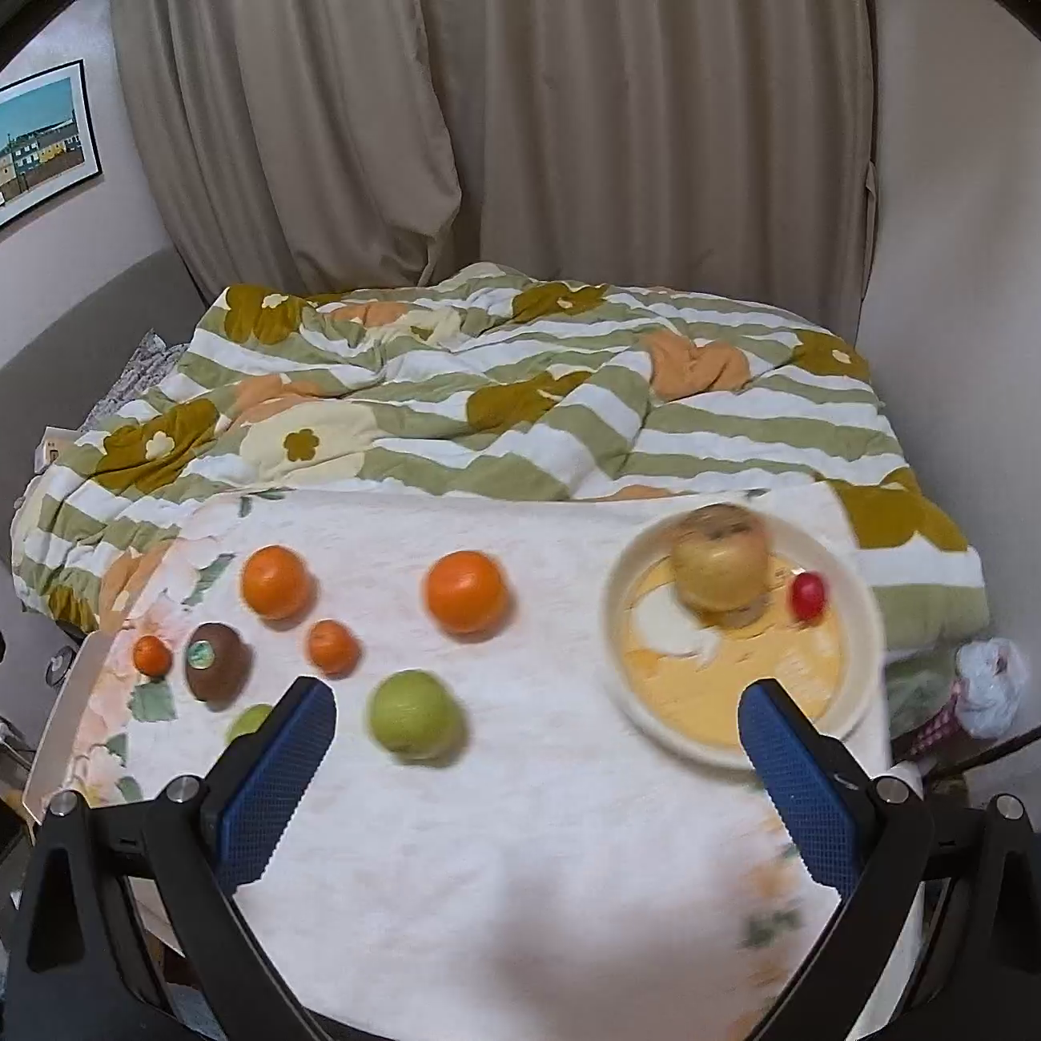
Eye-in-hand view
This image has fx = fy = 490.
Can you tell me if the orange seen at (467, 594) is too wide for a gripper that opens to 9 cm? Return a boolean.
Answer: false
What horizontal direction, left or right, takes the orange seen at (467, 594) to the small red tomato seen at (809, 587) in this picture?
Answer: right
